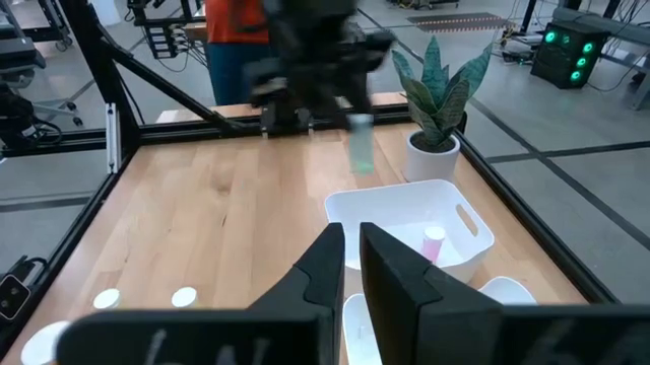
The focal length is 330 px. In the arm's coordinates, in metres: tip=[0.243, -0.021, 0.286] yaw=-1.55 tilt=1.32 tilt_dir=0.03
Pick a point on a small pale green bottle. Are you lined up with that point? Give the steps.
Small pale green bottle: pixel (362, 142)
Where the gripper would land if lowered straight down: below the picture
Offset right in the picture ≈ 0.027 m
Offset up in the picture ≈ 0.235 m
Picture right, in the arm's axes = (cos(yaw), sin(yaw)) = (cos(-1.55), sin(-1.55)) = (0.021, -1.000)
Picture up, in the arm's axes = (-sin(yaw), cos(yaw)) = (1.000, 0.021)
Move = offset right * picture right + offset up * picture up = 0.027 * (0.021, -1.000) + 0.235 * (1.000, 0.021) = (0.236, -0.022) m
New position = tip + move = (0.243, -0.021) + (0.236, -0.022) = (0.479, -0.043) m
Length of the move = sqrt(0.236^2 + (-0.022)^2) = 0.237 m
Lined up (within 0.02 m)? 0.237 >= 0.02, so no
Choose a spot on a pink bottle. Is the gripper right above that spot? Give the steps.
Pink bottle: pixel (432, 243)
Where the gripper would land if lowered straight down: below the picture
Offset right in the picture ≈ 0.122 m
Offset up in the picture ≈ 0.228 m
Picture right, in the arm's axes = (cos(yaw), sin(yaw)) = (cos(-1.55), sin(-1.55)) = (0.021, -1.000)
Picture up, in the arm's axes = (-sin(yaw), cos(yaw)) = (1.000, 0.021)
Move = offset right * picture right + offset up * picture up = 0.122 * (0.021, -1.000) + 0.228 * (1.000, 0.021) = (0.231, -0.117) m
New position = tip + move = (0.243, -0.021) + (0.231, -0.117) = (0.474, -0.138) m
Length of the move = sqrt(0.231^2 + (-0.117)^2) = 0.259 m
Lined up (within 0.02 m)? 0.259 >= 0.02, so no
